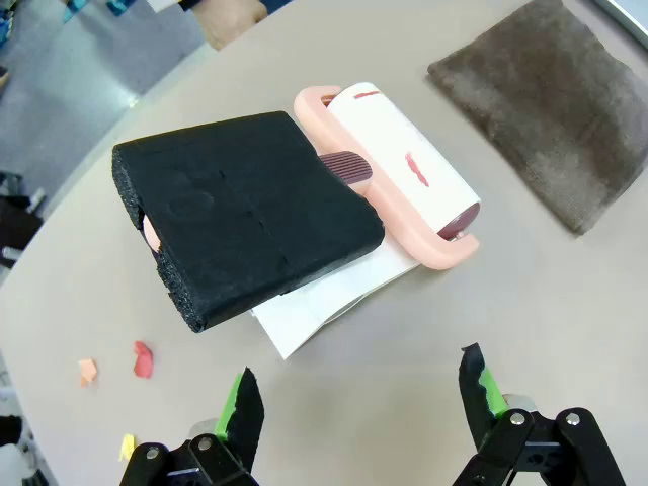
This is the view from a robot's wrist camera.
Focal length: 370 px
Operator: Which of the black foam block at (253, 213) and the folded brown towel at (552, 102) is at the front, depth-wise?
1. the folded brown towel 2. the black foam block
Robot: 2
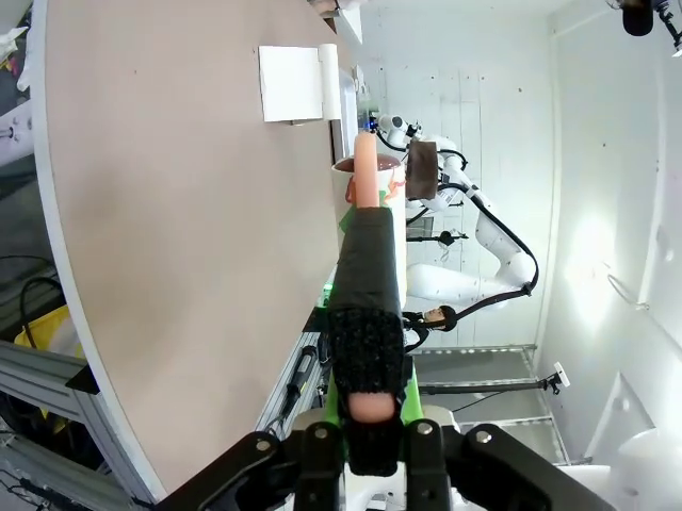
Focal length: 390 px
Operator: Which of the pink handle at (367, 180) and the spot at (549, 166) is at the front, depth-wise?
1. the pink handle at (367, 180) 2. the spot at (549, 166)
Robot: 1
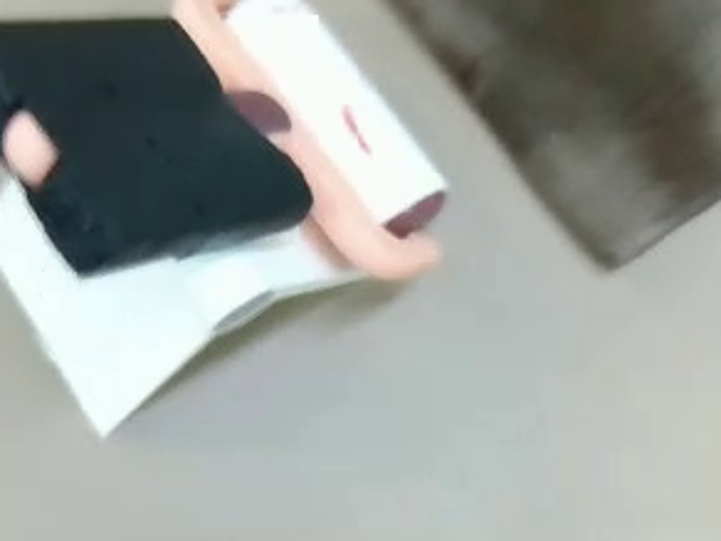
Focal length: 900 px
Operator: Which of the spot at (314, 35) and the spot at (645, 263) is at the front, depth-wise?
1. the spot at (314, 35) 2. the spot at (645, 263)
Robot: 1
